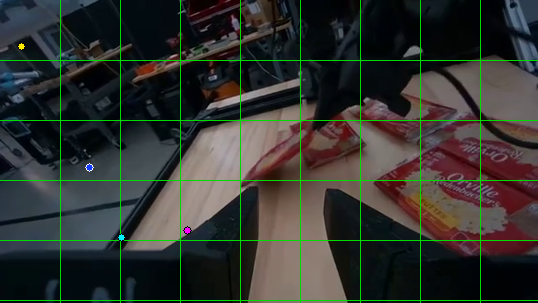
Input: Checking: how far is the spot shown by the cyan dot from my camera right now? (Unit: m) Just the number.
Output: 0.464
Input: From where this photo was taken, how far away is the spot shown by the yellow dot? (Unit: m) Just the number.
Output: 3.735
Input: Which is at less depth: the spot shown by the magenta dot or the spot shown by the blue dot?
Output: spot shown by the magenta dot
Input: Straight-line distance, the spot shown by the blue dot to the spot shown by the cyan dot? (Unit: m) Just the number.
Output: 3.485
